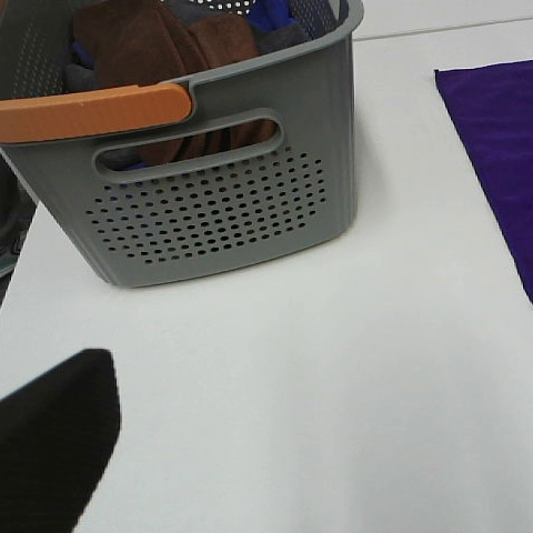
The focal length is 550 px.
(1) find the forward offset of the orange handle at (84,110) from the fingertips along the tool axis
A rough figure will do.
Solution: 8 inches
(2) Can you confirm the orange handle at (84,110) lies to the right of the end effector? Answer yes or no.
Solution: No
